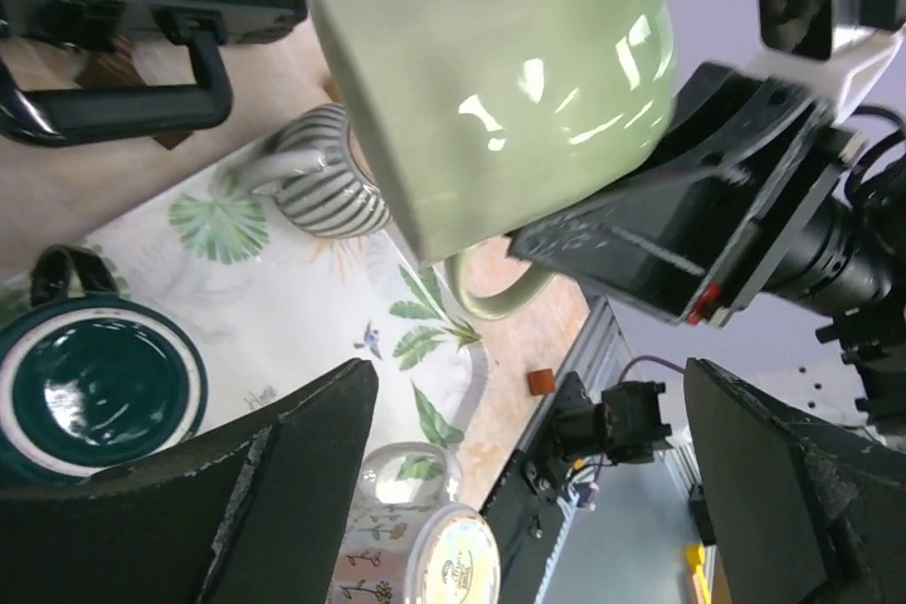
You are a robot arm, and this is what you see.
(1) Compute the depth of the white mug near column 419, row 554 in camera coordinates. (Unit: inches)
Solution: ~11.6in
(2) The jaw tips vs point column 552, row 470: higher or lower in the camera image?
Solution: Higher
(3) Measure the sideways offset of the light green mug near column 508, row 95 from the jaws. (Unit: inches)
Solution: Left by 0.2in
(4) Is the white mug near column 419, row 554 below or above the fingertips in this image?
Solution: Below
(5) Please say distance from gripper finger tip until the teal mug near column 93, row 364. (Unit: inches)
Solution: ~7.4in
